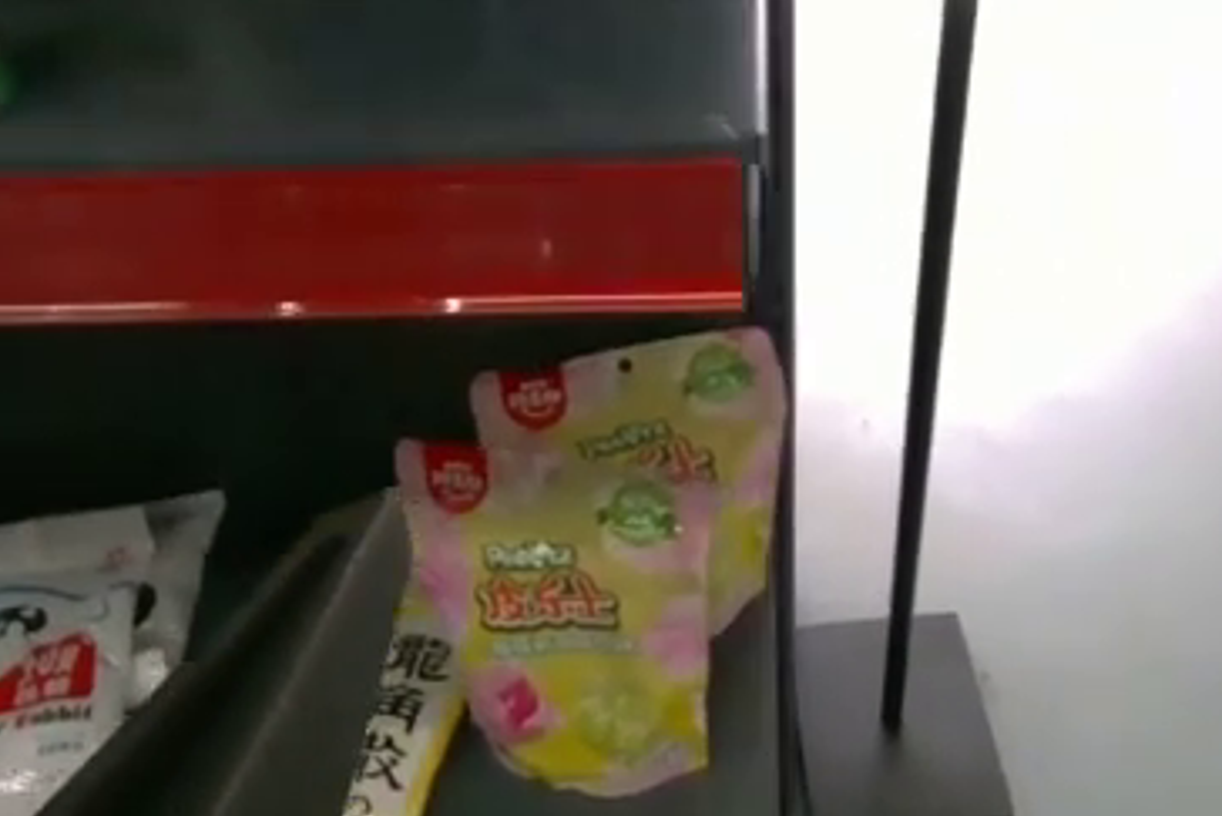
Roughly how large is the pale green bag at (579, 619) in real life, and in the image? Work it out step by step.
True size ≈ 14.7 cm
Edges: (440, 616), (705, 623)
Size in the image = √((705 − 440)² + (623 − 616)²) = 265 px
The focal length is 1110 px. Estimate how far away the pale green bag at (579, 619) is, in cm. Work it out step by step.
Depth = focal length × true size / size in the image = 1110 × 14.7 / 265 = 61.6 cm
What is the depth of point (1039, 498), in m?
1.523
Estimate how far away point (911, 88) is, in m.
2.203
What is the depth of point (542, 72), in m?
0.337
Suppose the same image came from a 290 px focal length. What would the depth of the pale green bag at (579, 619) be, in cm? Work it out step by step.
Depth = focal length × true size / size in the image = 290 × 14.7 / 265 = 16.1 cm
